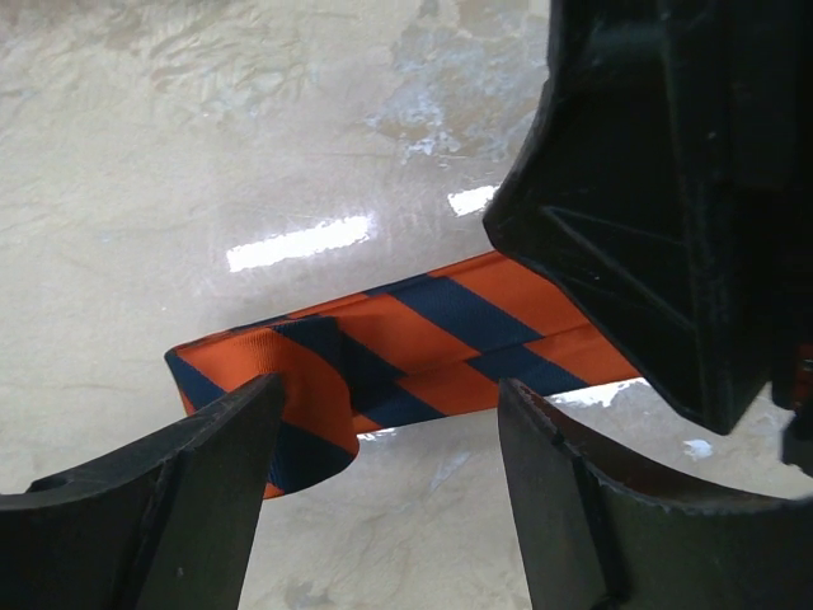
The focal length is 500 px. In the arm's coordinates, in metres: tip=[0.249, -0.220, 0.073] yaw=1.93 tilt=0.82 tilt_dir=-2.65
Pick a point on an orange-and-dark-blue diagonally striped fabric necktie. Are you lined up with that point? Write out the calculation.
Orange-and-dark-blue diagonally striped fabric necktie: pixel (413, 350)
Spot straight below the gripper: (411, 365)
Gap right in the image ≈ 0.001 m
Gap up in the image ≈ 0.006 m
Image right, in the arm's axes = (cos(yaw), sin(yaw)) = (cos(1.93), sin(1.93)) = (-0.352, 0.936)
Image up, in the arm's axes = (-sin(yaw), cos(yaw)) = (-0.936, -0.352)
Move = gap right × image right + gap up × image up = 0.001 × (-0.352, 0.936) + 0.006 × (-0.936, -0.352) = (-0.006, -0.001) m
Goal = tip + move = (0.249, -0.220) + (-0.006, -0.001) = (0.243, -0.221) m
Distance to move = √((-0.006)² + (-0.001)²) = 0.006 m
Lined up (within 0.02 m)? 0.006 < 0.02, so yes
